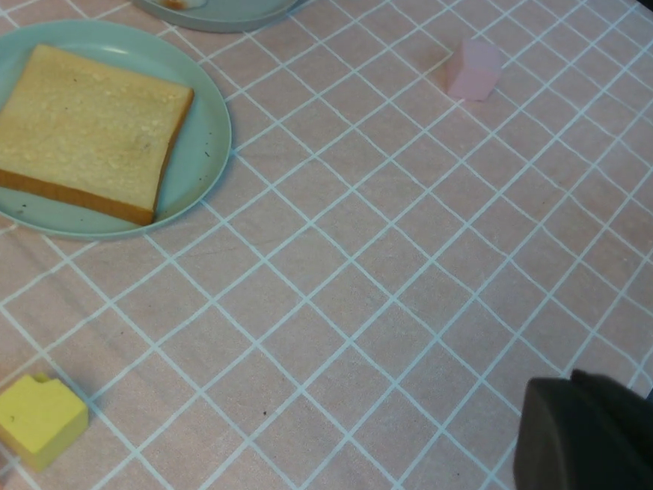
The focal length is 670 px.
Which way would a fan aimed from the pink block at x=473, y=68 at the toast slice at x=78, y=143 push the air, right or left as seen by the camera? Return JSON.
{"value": "left"}

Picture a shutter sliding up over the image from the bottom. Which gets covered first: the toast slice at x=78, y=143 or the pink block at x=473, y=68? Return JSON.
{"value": "the toast slice"}

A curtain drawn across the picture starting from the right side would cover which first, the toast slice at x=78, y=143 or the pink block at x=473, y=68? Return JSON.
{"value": "the pink block"}

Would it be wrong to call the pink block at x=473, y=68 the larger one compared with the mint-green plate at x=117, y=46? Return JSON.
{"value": "yes"}

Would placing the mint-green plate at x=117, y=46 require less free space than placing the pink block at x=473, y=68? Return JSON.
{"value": "no"}

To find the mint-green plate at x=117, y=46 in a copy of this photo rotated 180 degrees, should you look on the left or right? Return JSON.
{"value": "right"}

